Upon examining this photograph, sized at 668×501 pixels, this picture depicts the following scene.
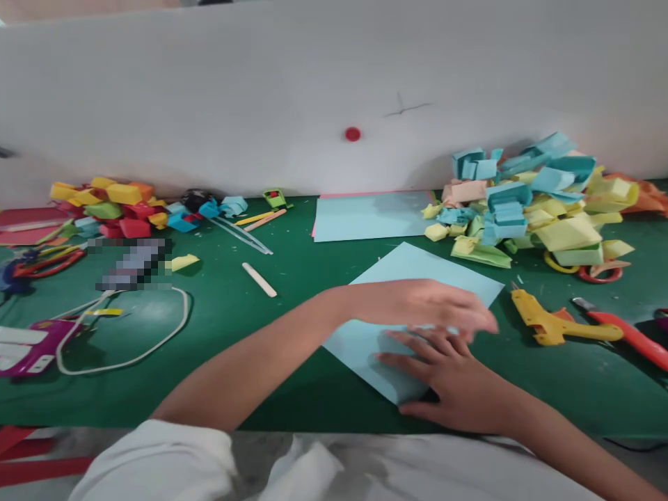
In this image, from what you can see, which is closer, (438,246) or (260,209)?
(438,246)

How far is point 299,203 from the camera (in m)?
0.617

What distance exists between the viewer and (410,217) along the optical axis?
1.692ft

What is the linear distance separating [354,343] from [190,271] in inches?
15.20

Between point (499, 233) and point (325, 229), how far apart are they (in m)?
0.350

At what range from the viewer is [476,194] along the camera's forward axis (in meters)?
0.415

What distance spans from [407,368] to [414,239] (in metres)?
0.312

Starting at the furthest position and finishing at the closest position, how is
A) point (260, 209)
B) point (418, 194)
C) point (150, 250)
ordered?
point (260, 209) > point (418, 194) > point (150, 250)

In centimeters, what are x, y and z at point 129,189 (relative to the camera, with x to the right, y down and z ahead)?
(-46.8, -18.6, 56.6)

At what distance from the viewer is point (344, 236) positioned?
0.495 metres

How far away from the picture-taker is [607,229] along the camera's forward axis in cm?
41.6

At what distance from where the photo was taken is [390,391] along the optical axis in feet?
0.882

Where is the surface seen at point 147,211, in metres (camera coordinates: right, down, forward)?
(-0.451, -0.127, 0.594)

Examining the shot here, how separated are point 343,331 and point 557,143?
0.593m

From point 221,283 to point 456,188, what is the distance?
0.536 metres

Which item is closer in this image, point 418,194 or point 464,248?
point 464,248

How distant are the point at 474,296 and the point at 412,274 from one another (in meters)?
0.208

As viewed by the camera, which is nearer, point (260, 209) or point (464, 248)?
point (464, 248)

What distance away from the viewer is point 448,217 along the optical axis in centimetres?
45.8

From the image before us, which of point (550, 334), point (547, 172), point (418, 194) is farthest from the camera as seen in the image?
point (418, 194)

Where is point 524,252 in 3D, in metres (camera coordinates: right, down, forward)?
(0.372, 0.005, 0.397)

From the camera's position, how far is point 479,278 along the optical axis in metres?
0.374

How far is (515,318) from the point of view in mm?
312
